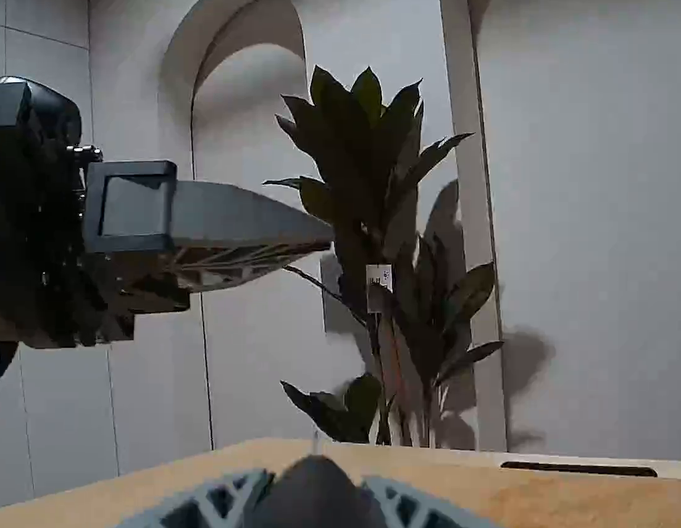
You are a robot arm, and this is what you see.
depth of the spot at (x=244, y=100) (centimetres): 241
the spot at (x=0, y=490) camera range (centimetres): 211
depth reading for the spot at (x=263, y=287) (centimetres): 231
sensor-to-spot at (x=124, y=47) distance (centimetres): 258
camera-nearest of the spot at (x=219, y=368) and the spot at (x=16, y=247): spot at (x=16, y=247)
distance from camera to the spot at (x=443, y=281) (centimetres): 162
